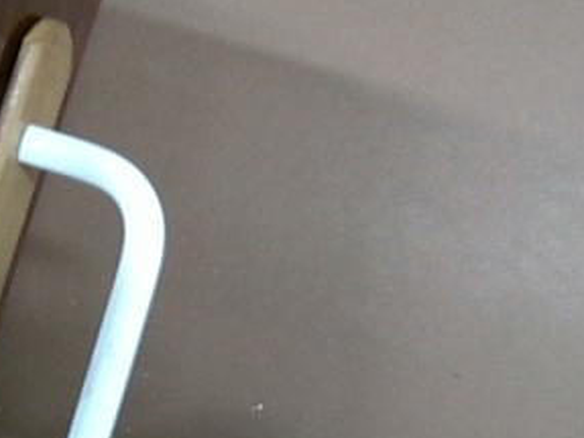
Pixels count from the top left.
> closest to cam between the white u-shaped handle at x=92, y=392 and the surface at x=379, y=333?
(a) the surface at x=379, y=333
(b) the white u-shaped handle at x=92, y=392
(b)
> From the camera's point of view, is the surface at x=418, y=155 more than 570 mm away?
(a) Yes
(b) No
(b)
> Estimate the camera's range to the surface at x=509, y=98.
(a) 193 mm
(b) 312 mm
(b)
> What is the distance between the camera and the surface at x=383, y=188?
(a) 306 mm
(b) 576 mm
(a)
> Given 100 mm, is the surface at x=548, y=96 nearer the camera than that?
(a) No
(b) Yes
(a)
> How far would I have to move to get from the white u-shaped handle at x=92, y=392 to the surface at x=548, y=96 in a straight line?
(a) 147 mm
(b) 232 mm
(b)
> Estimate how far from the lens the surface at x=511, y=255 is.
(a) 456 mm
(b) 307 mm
(b)
